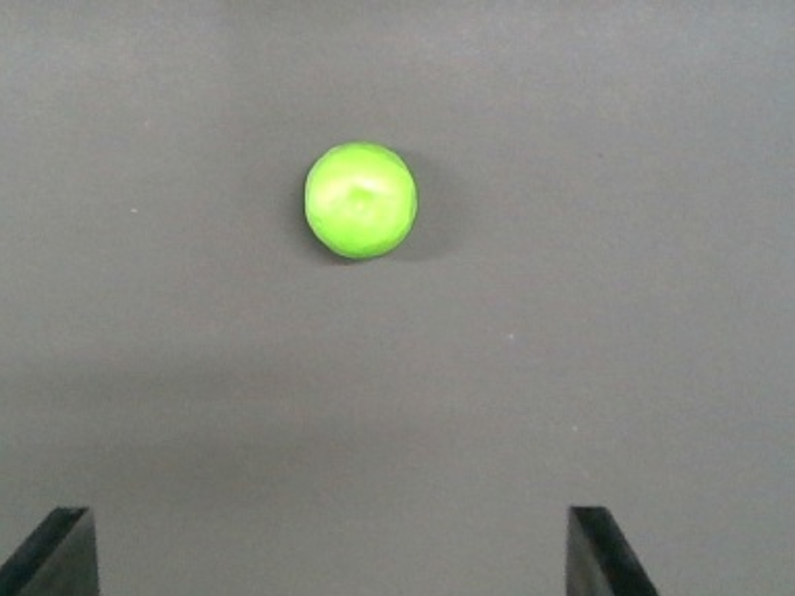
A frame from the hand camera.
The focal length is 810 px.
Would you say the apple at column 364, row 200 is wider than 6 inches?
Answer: no
